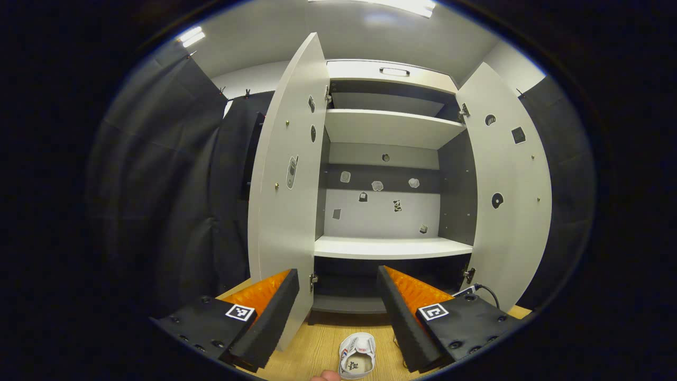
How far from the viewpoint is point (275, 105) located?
177 mm

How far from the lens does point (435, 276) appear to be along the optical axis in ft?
1.78

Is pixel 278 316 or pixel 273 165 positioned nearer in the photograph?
pixel 278 316

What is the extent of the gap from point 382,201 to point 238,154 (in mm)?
901

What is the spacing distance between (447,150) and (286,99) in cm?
68.3

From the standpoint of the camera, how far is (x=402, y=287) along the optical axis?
0.10 metres

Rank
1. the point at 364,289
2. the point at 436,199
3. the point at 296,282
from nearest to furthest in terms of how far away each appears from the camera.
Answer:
the point at 296,282, the point at 364,289, the point at 436,199

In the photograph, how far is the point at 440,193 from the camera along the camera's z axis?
679 mm

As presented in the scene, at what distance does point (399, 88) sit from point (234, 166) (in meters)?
1.00

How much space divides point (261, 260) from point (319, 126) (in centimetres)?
37.6

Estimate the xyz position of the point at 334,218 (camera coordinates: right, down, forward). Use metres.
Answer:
(-0.015, 0.122, 0.730)

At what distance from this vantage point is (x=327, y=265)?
2.207 feet

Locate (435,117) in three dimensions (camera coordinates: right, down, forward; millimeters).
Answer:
(468, -422, 641)

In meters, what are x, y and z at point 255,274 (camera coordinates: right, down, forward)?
(-0.096, 0.106, 0.158)

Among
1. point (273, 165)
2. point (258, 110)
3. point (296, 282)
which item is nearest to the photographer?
point (296, 282)

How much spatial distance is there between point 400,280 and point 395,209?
24.58 inches

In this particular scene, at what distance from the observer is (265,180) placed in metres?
0.17

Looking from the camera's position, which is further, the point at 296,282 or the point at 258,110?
the point at 258,110

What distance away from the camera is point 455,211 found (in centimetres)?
53.6

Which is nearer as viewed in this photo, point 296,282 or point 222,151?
point 296,282

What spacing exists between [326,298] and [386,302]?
1.460ft

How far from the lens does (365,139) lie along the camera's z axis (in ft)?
2.31

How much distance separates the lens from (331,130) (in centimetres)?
63.8
